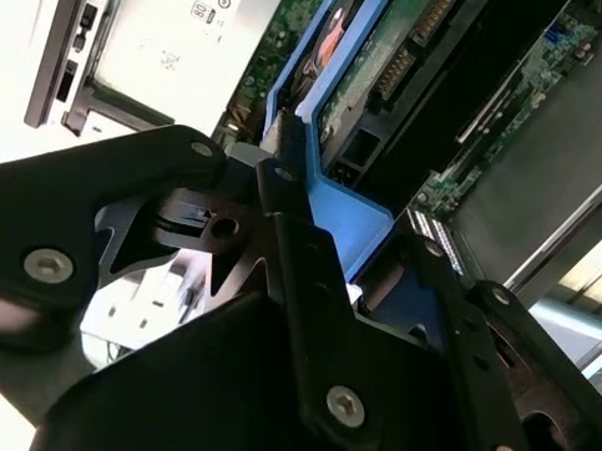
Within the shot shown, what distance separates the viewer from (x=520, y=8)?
106mm

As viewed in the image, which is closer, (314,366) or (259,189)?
(314,366)

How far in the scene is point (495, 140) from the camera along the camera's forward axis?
456 millimetres

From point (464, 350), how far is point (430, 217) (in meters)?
0.415

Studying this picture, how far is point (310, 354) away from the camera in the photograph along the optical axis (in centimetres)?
6.9

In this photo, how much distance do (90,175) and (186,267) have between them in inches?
18.68

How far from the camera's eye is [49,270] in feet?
0.220

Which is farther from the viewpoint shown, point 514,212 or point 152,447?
point 514,212

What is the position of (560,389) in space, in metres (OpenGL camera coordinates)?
(0.050, -0.032, -0.097)

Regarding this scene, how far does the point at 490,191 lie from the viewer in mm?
453

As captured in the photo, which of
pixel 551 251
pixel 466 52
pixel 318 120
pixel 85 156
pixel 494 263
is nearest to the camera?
pixel 85 156

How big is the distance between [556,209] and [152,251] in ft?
1.051

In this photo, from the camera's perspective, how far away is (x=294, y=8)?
392mm

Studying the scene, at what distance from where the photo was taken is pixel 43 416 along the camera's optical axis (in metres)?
0.062

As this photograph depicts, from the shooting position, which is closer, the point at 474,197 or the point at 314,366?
the point at 314,366

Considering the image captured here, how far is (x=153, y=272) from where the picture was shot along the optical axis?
0.548 meters

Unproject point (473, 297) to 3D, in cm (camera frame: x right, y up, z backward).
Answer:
(4.1, -1.7, -11.7)

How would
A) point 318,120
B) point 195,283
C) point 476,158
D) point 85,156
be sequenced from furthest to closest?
point 195,283, point 476,158, point 318,120, point 85,156

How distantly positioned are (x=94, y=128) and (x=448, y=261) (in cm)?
23.6

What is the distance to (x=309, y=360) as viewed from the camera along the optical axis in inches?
2.69

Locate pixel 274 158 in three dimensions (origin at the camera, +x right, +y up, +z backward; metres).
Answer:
(-0.006, 0.016, -0.119)

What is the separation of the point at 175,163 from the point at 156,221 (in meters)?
0.013

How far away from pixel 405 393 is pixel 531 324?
1.93 inches
